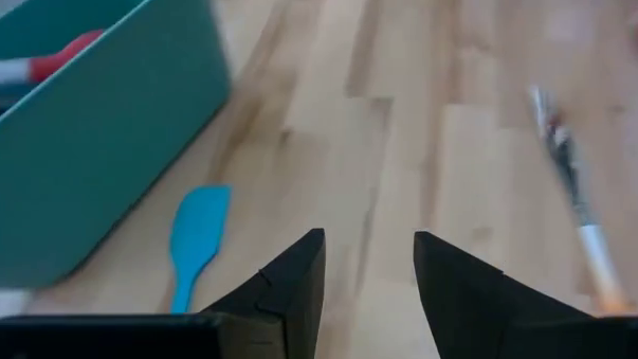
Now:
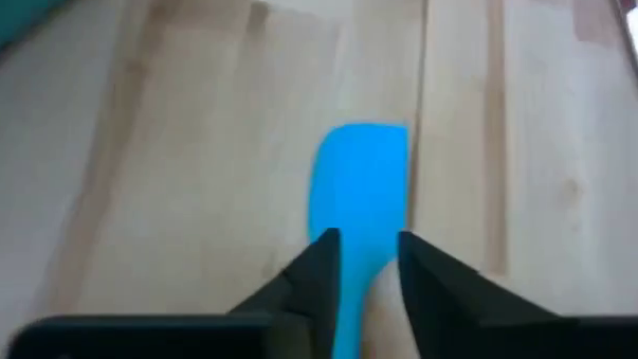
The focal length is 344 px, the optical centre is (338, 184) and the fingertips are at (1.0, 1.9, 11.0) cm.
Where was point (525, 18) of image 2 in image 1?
[460, 118]
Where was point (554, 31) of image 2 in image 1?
[481, 124]
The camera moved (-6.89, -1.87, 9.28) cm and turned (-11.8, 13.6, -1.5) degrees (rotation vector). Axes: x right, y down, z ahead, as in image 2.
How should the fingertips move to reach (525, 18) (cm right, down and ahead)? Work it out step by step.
Same point in image 1: (460, 118)
Lens distortion: small
Corrected for the turn = (460, 118) rotated by (11.8, -13.6, 1.5) degrees = (381, 48)
Disparity in x = 381 - 525 = -144 px
Pixels from centre = 381 - 338 = 43 px
Depth = (focal length * move right - pixels from centre * move ahead) / disparity = (344 * (-6.89) - 43 * 9.28) / (-144) = (-2370.16 - 399.04) / (-144) = -2769.2 / (-144) = 19.2 cm
Right of the camera: about 10.6 cm
Down from the camera: about -9.4 cm
From the fingertips = (right, down, depth) - fingertips = (10.6, -9.4, 19.2) - (1.0, 1.9, 11.0) = (9.6, -11.3, 8.2) cm
Would the fingertips close on that exact spot? no
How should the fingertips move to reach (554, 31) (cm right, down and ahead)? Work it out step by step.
Same point in image 1: (481, 124)
Lens distortion: small
Corrected for the turn = (481, 124) rotated by (11.8, -13.6, 1.5) degrees = (400, 57)
Disparity in x = 400 - 554 = -154 px
Pixels from centre = 400 - 338 = 62 px
Depth = (focal length * move right - pixels from centre * move ahead) / disparity = (344 * (-6.89) - 62 * 9.28) / (-154) = (-2370.16 - 575.36) / (-154) = -2945.52 / (-154) = 19.1 cm
Right of the camera: about 12.2 cm
Down from the camera: about -8.6 cm
From the fingertips = (right, down, depth) - fingertips = (12.2, -8.6, 19.1) - (1.0, 1.9, 11.0) = (11.2, -10.5, 8.1) cm
Would the fingertips close on that exact spot? no
